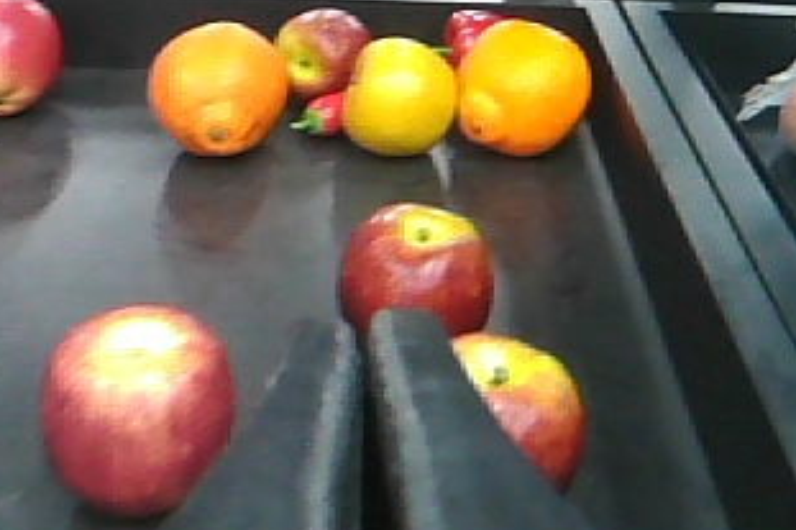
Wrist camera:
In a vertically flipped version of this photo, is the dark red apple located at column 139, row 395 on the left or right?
Left.
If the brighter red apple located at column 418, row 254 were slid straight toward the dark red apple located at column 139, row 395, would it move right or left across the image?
Left.
